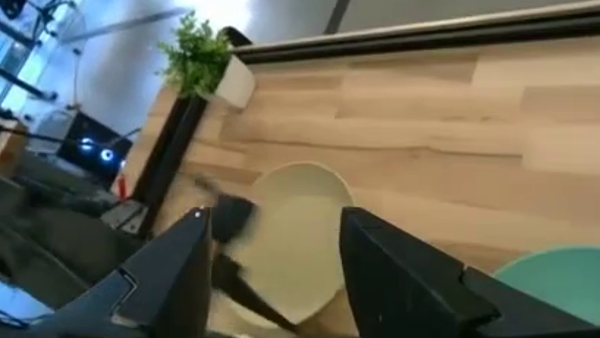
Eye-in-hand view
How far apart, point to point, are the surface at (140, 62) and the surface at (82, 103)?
65.2 centimetres
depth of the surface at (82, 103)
337.1 centimetres
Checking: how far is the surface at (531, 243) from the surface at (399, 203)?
12.9 centimetres
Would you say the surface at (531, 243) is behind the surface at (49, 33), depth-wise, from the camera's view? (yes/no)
no
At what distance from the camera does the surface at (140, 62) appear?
308.9 centimetres
